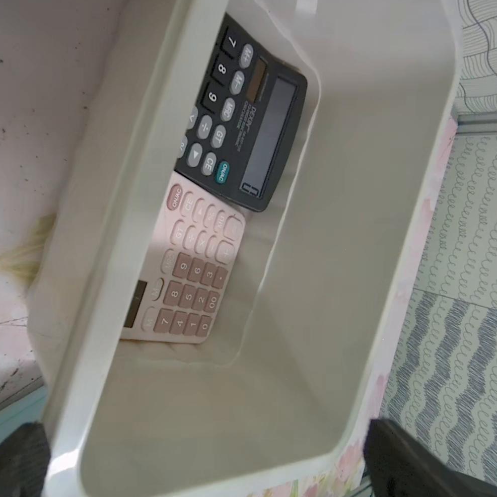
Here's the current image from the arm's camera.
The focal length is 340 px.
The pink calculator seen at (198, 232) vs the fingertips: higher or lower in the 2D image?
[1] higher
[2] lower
1
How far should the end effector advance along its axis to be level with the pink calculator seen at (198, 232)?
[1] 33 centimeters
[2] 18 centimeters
2
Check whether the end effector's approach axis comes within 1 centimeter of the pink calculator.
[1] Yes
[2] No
2
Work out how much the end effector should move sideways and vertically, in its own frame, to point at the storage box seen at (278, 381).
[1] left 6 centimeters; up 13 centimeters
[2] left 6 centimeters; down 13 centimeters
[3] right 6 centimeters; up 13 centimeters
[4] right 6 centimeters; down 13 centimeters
4
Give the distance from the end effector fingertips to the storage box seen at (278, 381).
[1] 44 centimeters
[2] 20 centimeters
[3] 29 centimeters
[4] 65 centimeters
2
